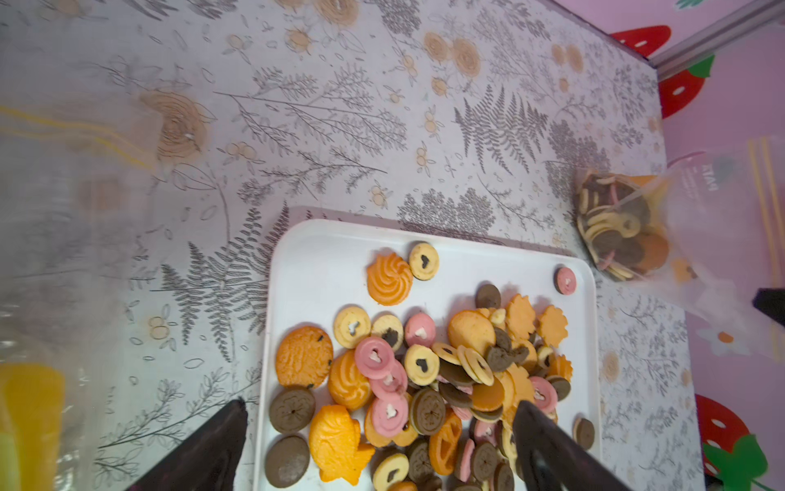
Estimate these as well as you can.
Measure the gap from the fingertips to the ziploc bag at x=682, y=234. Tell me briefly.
Close to 361 millimeters.

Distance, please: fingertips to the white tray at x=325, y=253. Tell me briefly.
Around 137 millimeters, I'd say.

